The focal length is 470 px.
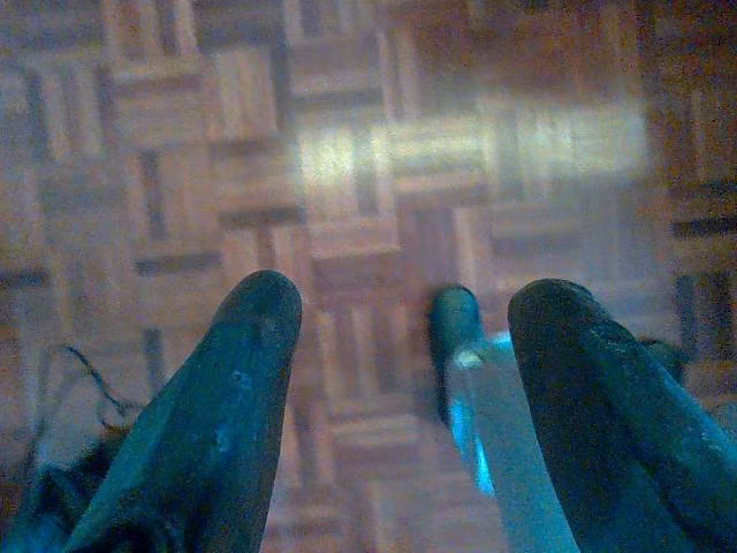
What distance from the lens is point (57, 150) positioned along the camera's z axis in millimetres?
655

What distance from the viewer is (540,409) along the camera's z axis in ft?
0.292

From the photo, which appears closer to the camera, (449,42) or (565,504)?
(565,504)

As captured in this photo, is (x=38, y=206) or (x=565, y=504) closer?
(x=565, y=504)

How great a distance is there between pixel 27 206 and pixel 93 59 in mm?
229

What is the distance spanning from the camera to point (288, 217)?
0.662m

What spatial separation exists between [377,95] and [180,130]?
282 mm

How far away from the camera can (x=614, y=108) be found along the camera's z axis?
648 mm

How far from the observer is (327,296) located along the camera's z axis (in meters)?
0.667

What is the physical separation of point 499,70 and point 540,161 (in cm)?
14.1

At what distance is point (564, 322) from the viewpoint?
0.082 metres

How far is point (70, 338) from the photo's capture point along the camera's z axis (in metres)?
0.669

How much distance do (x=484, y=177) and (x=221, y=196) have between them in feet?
1.222

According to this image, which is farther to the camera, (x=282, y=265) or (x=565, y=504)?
(x=282, y=265)

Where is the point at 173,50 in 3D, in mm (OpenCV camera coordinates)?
(-278, -325, 646)

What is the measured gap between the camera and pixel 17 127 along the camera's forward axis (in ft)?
2.143

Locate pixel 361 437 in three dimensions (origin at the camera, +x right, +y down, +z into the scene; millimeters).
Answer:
(-15, 227, 680)

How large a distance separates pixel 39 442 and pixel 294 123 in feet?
1.943

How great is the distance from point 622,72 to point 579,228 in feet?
0.745

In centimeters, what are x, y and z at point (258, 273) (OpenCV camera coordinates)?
(-2.4, -0.2, 10.0)

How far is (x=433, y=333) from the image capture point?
2.168 ft
